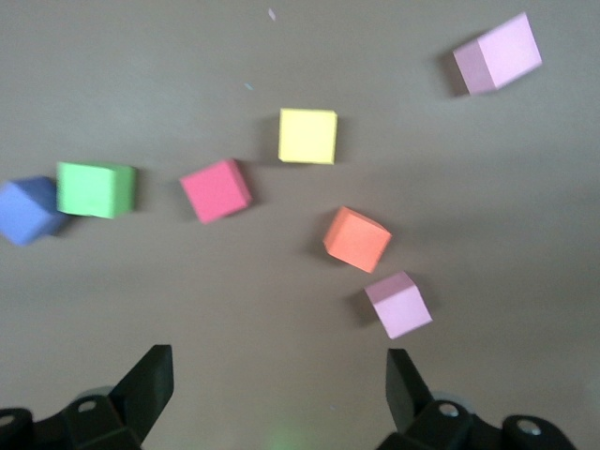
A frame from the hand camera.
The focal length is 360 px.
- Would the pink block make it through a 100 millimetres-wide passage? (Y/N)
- Y.
